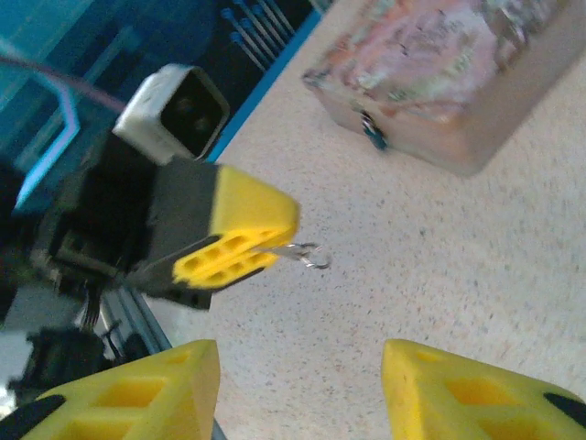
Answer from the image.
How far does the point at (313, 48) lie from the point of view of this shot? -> 69.5 centimetres
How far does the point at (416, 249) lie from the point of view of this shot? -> 34.5 centimetres
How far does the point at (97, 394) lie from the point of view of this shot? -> 6.6 centimetres
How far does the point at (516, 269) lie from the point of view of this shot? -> 28.3 centimetres
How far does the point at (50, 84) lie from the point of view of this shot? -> 57.6 centimetres
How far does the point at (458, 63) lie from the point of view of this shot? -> 31.3 centimetres
